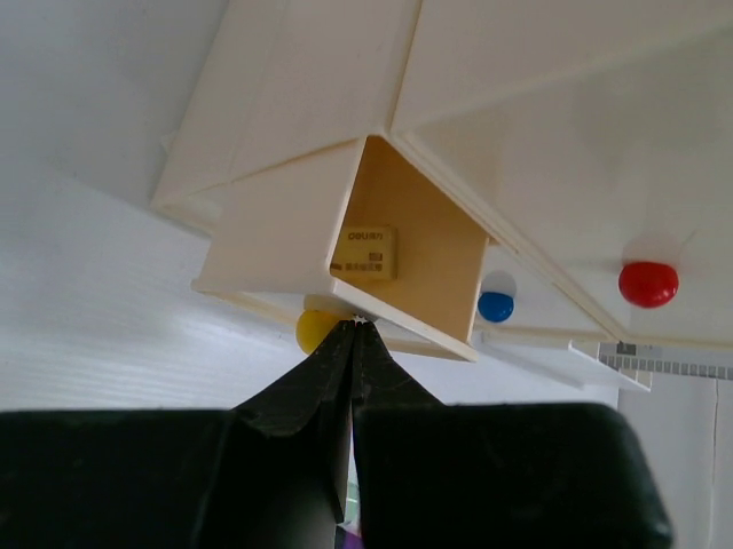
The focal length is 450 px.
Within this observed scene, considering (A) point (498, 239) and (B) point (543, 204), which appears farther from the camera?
(A) point (498, 239)

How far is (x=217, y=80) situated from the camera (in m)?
0.22

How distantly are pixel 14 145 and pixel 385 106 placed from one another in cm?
17.1

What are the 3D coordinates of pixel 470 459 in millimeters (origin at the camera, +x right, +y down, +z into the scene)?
(7, 13, 31)

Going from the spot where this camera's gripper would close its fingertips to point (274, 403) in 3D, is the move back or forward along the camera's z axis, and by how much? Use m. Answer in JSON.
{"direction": "back", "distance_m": 0.069}

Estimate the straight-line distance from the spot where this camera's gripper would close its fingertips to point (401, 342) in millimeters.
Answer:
26

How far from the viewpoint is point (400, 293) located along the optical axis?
7.19 inches

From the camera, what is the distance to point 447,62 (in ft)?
0.35

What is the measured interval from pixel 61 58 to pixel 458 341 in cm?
21.4

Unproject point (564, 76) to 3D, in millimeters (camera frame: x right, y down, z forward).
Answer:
(37, -39, 85)

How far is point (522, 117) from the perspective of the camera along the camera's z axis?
99 mm

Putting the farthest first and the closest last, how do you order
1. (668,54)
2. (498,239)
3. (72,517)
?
(498,239)
(668,54)
(72,517)

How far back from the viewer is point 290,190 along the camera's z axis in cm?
13.6

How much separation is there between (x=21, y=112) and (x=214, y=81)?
0.08m

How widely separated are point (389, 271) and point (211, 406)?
0.458ft

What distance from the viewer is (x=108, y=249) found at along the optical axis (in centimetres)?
21.4

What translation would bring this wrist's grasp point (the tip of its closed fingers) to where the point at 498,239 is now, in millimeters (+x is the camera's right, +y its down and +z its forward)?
(53, -31, 13)

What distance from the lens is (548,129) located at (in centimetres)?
10.1

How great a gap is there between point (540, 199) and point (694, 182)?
0.04 metres

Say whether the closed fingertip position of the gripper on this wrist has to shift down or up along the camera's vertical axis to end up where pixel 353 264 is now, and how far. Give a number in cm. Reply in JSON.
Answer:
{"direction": "up", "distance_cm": 2.3}

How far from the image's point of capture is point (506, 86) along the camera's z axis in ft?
0.30

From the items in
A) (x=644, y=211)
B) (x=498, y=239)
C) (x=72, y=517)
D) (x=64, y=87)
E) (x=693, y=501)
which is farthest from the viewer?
(x=693, y=501)

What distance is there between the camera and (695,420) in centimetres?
73.4

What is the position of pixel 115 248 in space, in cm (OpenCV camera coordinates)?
(-12.4, -1.6, 21.6)

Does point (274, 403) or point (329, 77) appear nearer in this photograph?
point (274, 403)

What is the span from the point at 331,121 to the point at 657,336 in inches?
8.68

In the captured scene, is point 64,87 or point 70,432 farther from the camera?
point 64,87
